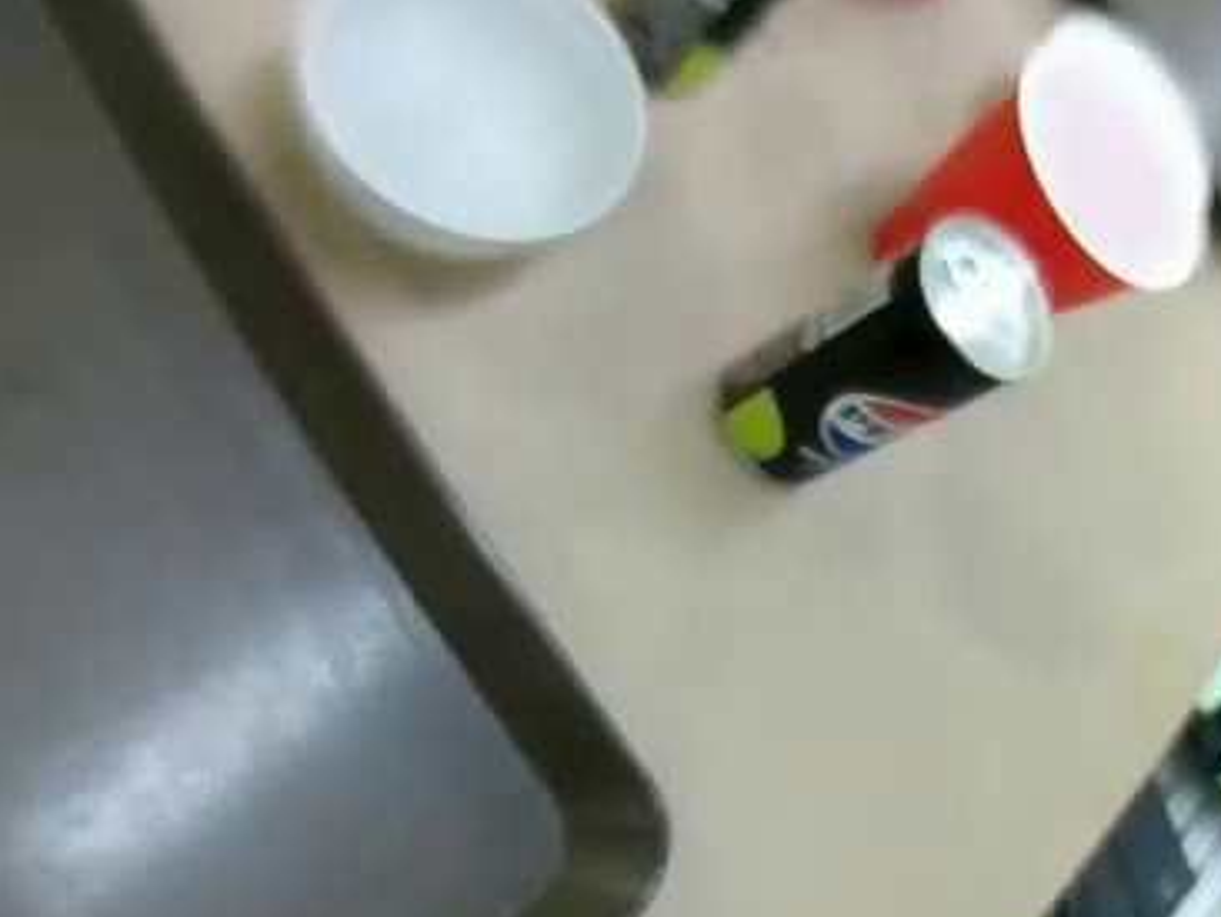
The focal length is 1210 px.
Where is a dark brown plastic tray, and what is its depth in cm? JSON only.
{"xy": [161, 761], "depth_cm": 28.8}
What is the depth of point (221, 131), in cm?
30.3
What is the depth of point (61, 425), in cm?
28.7
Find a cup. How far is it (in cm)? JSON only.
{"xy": [1089, 161], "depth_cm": 40.8}
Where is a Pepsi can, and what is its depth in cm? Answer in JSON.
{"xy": [955, 321], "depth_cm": 33.5}
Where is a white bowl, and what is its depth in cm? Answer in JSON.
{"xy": [472, 98], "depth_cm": 38.3}
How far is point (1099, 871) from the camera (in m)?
0.680
